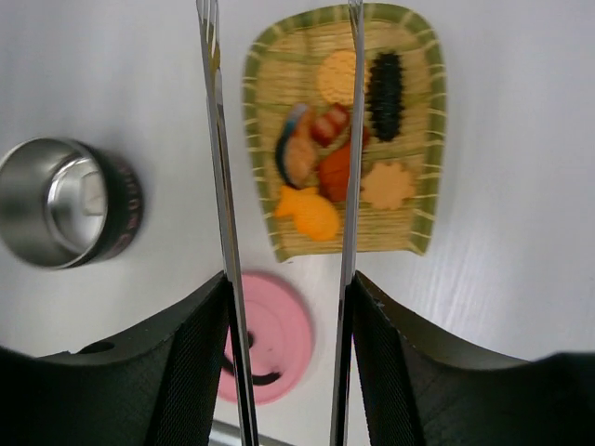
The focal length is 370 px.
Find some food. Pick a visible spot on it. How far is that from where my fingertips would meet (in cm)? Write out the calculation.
Where the fingertips would meet: pixel (288, 275), depth ≈ 14.9 cm
Food: pixel (314, 214), depth ≈ 30.1 cm
Forward = object depth − fingertip depth = 30.1 − 14.9 = 15.2 cm
Right of the fingertips ≈ 1.8 cm
Down from the fingertips ≈ -3.0 cm
Distance = √(forward² + right² + down²) = √(15.2² + 1.8² + (-3.0)²) = 15.6 cm
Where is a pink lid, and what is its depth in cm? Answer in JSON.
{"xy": [280, 329], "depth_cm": 33.2}
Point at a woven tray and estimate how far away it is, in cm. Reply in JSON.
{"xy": [285, 56], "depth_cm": 32.2}
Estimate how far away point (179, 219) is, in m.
0.363
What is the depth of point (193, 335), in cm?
8.8
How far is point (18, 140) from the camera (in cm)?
39.1
